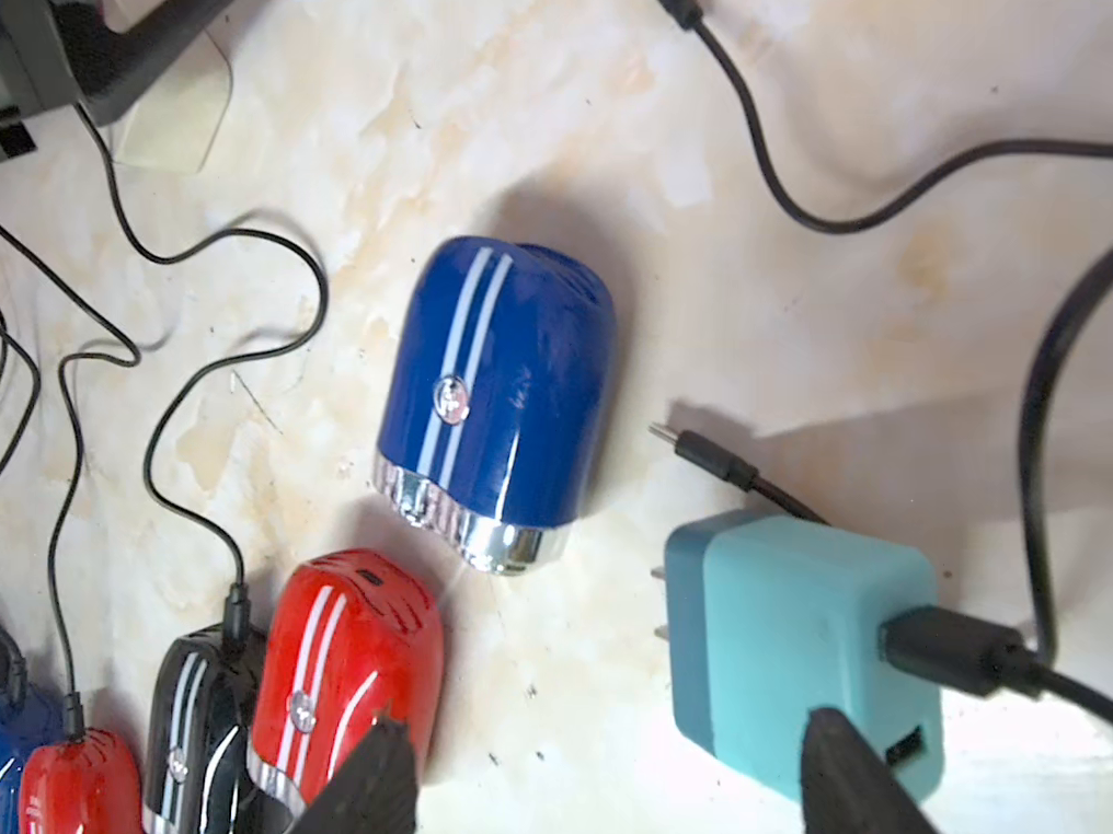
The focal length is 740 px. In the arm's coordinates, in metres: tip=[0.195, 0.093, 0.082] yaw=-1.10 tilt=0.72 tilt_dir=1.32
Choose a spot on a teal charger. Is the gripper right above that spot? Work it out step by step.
Teal charger: at (800, 640)
Going straight down, the gripper lands at: (755, 636)
Error right in the picture ≈ 0.009 m
Error up in the picture ≈ 0.001 m
Picture right, in the arm's axes = (cos(yaw), sin(yaw)) = (cos(-1.10), sin(-1.10)) = (0.454, -0.891)
Picture up, in the arm's axes = (-sin(yaw), cos(yaw)) = (0.891, 0.454)
Move = error right × picture right + error up × picture up = 0.009 × (0.454, -0.891) + 0.001 × (0.891, 0.454) = (0.005, -0.008) m
New position = tip + move = (0.195, 0.093) + (0.005, -0.008) = (0.200, 0.085) m
Distance to move = √(0.005² + (-0.008)²) = 0.009 m
Lined up (within 0.02 m)? 0.009 < 0.02, so yes
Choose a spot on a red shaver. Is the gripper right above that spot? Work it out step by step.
Red shaver: at (345, 664)
Going straight down, the gripper lands at: (755, 636)
Error right in the picture ≈ -0.115 m
Error up in the picture ≈ -0.032 m
Picture right, in the arm's axes = (cos(yaw), sin(yaw)) = (cos(-1.10), sin(-1.10)) = (0.454, -0.891)
Picture up, in the arm's axes = (-sin(yaw), cos(yaw)) = (0.891, 0.454)
Move = error right × picture right + error up × picture up = -0.115 × (0.454, -0.891) + (-0.032) × (0.891, 0.454) = (-0.081, 0.088) m
New position = tip + move = (0.195, 0.093) + (-0.081, 0.088) = (0.114, 0.181) m
Distance to move = √((-0.081)² + 0.088²) = 0.120 m
Lined up (within 0.02 m)? 0.120 ≥ 0.02, so no
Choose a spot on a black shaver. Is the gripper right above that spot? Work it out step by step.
Black shaver: at (203, 733)
Going straight down, the gripper lands at: (755, 636)
Error right in the picture ≈ -0.184 m
Error up in the picture ≈ -0.069 m
Picture right, in the arm's axes = (cos(yaw), sin(yaw)) = (cos(-1.10), sin(-1.10)) = (0.454, -0.891)
Picture up, in the arm's axes = (-sin(yaw), cos(yaw)) = (0.891, 0.454)
Move = error right × picture right + error up × picture up = -0.184 × (0.454, -0.891) + (-0.069) × (0.891, 0.454) = (-0.145, 0.133) m
New position = tip + move = (0.195, 0.093) + (-0.145, 0.133) = (0.050, 0.226) m
Distance to move = √((-0.145)² + 0.133²) = 0.197 m
Lined up (within 0.02 m)? 0.197 ≥ 0.02, so no
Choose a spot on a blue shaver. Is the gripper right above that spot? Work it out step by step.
Blue shaver: at (509, 391)
Going straight down, the gripper lands at: (755, 636)
Error right in the picture ≈ -0.057 m
Error up in the picture ≈ 0.039 m
Picture right, in the arm's axes = (cos(yaw), sin(yaw)) = (cos(-1.10), sin(-1.10)) = (0.454, -0.891)
Picture up, in the arm's axes = (-sin(yaw), cos(yaw)) = (0.891, 0.454)
Move = error right × picture right + error up × picture up = -0.057 × (0.454, -0.891) + 0.039 × (0.891, 0.454) = (0.009, 0.068) m
New position = tip + move = (0.195, 0.093) + (0.009, 0.068) = (0.204, 0.161) m
Distance to move = √(0.009² + 0.068²) = 0.069 m
Lined up (within 0.02 m)? 0.069 ≥ 0.02, so no
